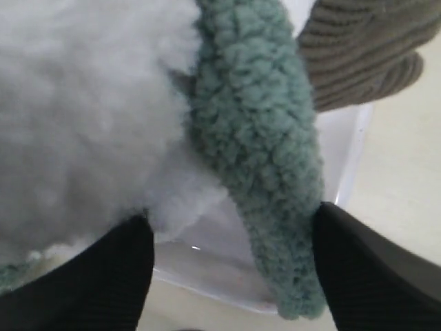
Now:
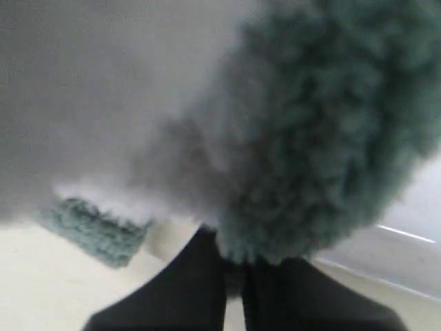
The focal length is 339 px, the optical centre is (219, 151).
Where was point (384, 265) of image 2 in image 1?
[216, 281]
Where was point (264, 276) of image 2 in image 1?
on the gripper
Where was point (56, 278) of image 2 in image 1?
out of view
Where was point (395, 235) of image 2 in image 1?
[225, 257]
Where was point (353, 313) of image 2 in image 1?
on the gripper
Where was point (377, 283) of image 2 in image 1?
[212, 295]
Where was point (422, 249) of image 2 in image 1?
[241, 267]
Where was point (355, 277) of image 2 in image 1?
[197, 292]
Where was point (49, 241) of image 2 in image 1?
out of view
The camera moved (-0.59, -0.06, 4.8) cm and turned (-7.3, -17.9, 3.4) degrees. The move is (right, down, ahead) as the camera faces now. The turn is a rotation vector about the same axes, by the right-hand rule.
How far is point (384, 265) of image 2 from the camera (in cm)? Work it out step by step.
In image 1: (216, 281)
Lens distortion: small
With the camera's turn undone = (216, 281) rotated by (7.3, 17.9, -3.4) degrees = (330, 235)
Disparity in x = 330 - 384 = -54 px
Pixels from centre = 330 - 219 = 111 px
Depth = (focal length × move right - pixels from centre × move ahead) / disparity = (339 × (-0.59) - 111 × 4.8) / (-54) = (-200.01 - 532.8) / (-54) = -732.81 / (-54) = 13.6 cm
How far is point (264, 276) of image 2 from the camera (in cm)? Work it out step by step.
In image 1: it moves with the camera, so can't triangulate
Depth by eye ≈ 7.2 cm
